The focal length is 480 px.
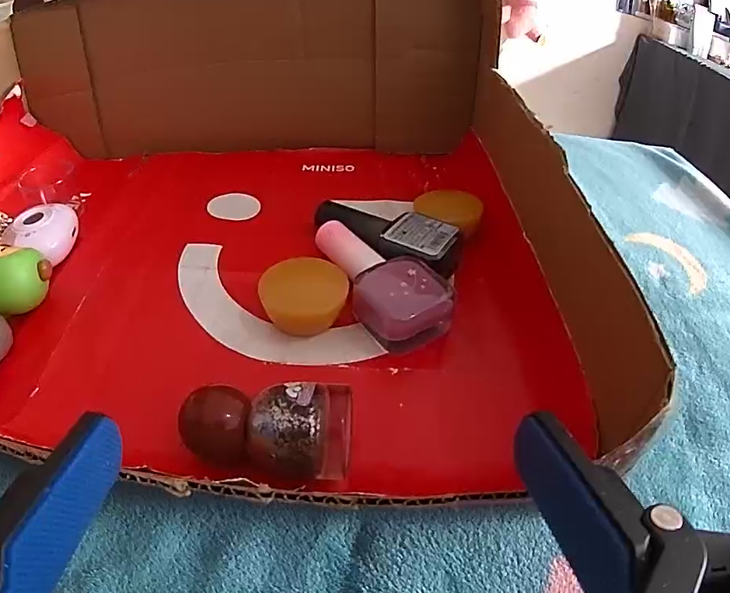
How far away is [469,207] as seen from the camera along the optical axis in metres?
0.249

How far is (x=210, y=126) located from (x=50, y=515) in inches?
11.98

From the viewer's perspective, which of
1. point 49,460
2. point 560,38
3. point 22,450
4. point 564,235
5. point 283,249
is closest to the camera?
point 49,460

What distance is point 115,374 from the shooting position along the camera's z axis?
0.566 ft

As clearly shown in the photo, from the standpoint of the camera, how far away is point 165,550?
126 mm

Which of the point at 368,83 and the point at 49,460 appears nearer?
the point at 49,460

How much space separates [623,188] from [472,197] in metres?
0.169

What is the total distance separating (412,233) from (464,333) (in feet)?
0.176

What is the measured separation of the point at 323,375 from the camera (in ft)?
0.598

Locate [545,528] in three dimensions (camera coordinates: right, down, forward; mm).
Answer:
(62, 78, 139)

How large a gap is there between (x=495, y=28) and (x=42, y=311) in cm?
29.6

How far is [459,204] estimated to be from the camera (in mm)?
251

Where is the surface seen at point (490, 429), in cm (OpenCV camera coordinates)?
(4.6, 4.8, 16.4)

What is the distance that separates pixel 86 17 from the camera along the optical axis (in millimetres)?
254

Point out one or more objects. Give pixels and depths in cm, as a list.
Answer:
- red floor [127, 331]: 19.1 cm
- dark round-capped bottle [267, 429]: 13.7 cm

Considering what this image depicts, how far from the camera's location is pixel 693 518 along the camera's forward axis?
0.133 m

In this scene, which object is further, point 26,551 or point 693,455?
point 693,455

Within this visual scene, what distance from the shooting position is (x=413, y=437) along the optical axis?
0.535ft
